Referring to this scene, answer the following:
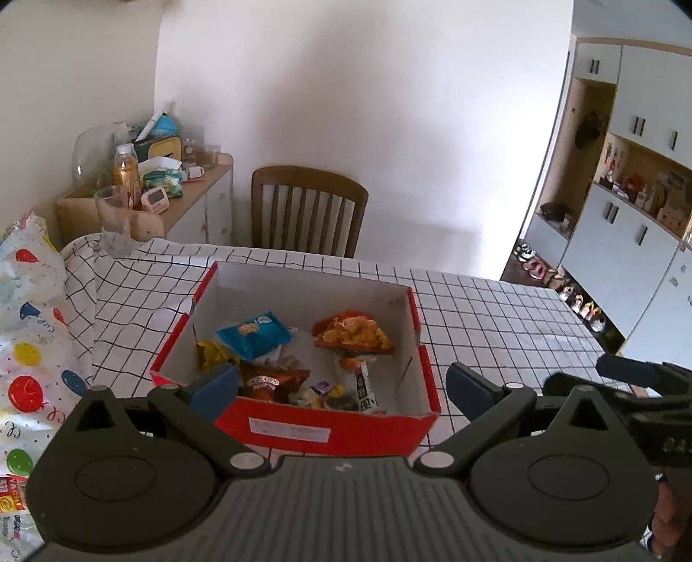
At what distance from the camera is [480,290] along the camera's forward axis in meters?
0.672

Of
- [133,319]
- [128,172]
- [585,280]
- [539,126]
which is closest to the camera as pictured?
[133,319]

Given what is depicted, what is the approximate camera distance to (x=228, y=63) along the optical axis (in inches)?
35.58

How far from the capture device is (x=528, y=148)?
3.628ft

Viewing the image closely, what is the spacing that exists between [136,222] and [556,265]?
2.949 metres

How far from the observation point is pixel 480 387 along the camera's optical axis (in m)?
0.108

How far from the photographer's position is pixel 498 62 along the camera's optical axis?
90.3 cm

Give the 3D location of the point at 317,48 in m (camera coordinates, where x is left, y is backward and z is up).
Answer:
(0.088, -0.899, 0.831)

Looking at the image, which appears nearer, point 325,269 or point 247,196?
point 325,269

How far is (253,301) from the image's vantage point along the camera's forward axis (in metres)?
0.457

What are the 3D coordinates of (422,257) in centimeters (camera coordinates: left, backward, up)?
(-35.2, -140.4, 13.7)

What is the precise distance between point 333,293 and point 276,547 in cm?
41.5

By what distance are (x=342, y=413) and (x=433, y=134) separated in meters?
1.129

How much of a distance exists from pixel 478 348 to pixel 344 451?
0.310m

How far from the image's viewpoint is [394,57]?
0.924m

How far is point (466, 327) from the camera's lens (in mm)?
559
